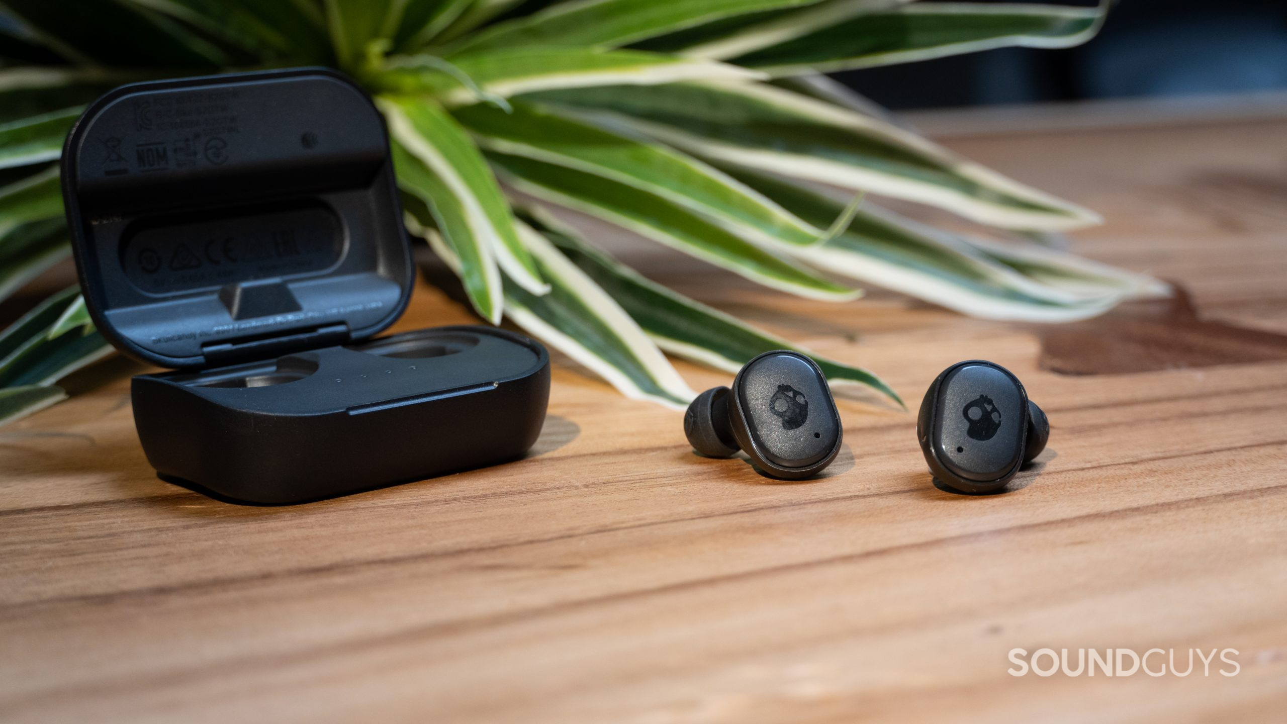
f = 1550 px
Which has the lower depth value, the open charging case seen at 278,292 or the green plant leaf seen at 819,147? The open charging case, it seems.
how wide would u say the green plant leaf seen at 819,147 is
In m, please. About 0.017 meters.
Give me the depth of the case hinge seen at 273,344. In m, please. Its depth is about 0.263 meters.
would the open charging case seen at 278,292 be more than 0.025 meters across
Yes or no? yes
